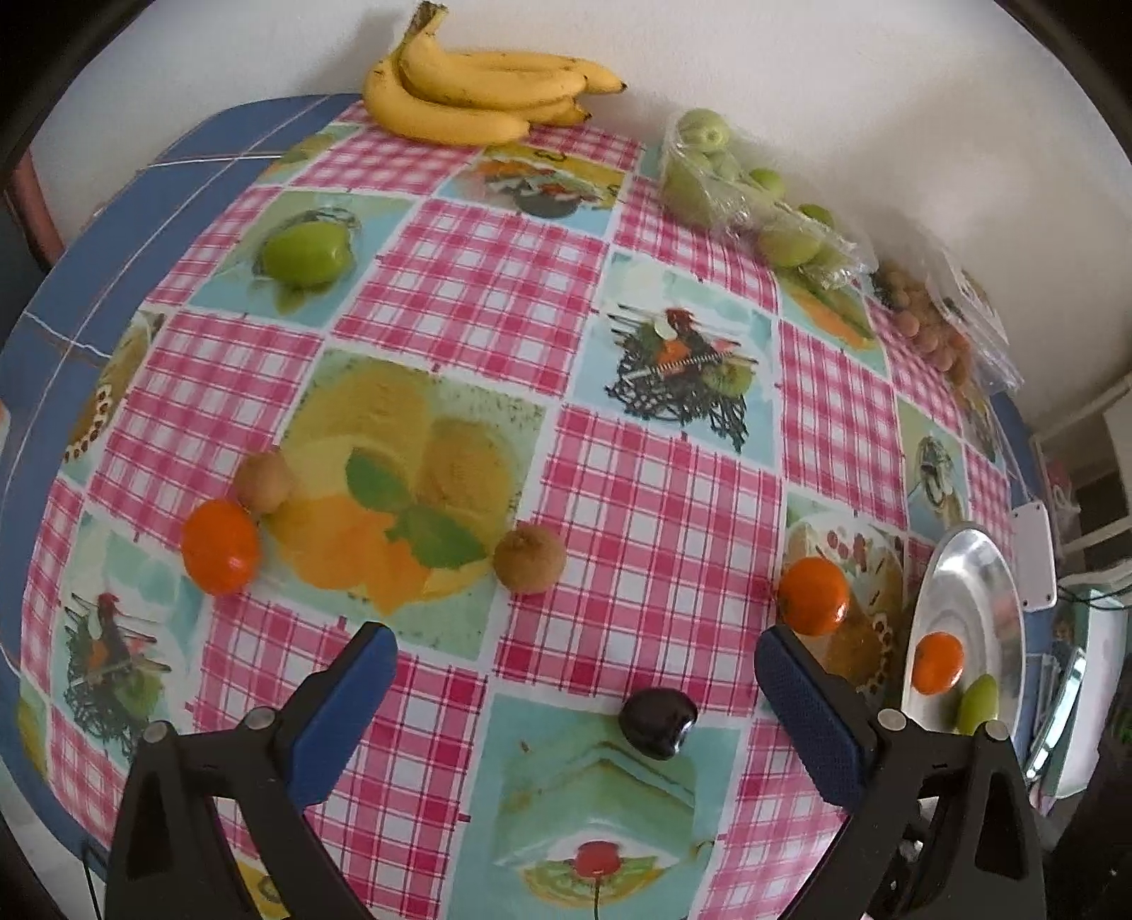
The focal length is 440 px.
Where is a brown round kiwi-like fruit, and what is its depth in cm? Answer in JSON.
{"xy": [528, 560], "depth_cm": 15.2}
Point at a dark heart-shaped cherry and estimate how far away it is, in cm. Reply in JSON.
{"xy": [654, 720], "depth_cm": 14.5}
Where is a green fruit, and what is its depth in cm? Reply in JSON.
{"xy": [308, 253], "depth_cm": 16.5}
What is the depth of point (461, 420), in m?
0.185
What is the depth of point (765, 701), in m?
0.178
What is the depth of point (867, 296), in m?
0.321
